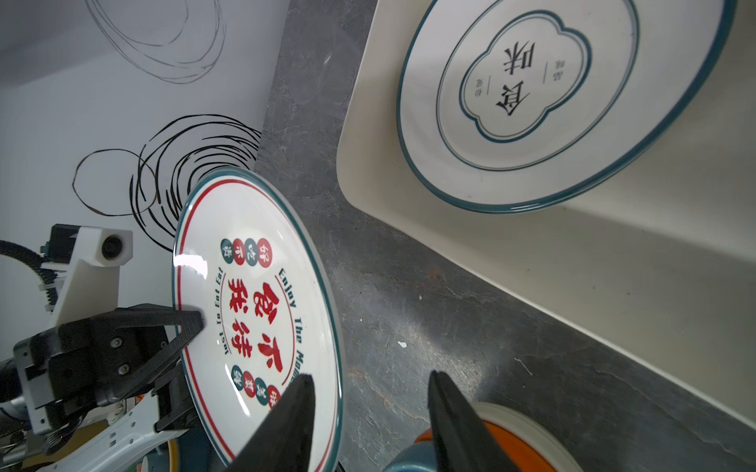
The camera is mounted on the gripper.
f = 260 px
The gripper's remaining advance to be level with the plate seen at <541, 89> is 0.146 m.
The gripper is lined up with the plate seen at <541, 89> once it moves 0.124 m to the right and 0.089 m up.
